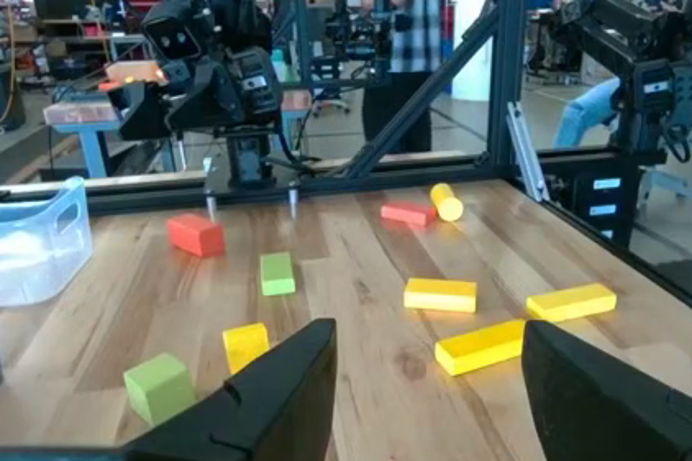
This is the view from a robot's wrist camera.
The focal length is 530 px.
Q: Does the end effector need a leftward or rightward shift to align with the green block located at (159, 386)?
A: left
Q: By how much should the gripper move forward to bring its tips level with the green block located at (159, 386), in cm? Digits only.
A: 18.6
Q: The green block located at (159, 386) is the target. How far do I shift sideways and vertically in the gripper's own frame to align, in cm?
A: 15.6 to the left; 13.6 down
